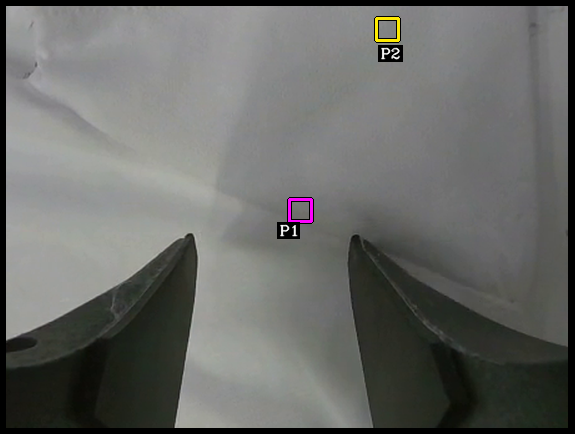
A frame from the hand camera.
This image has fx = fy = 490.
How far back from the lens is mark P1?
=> Somewhere near 16.3 cm.
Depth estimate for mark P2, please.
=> I'd say 14.4 cm.
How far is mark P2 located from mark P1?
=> Somewhere around 6.3 cm.
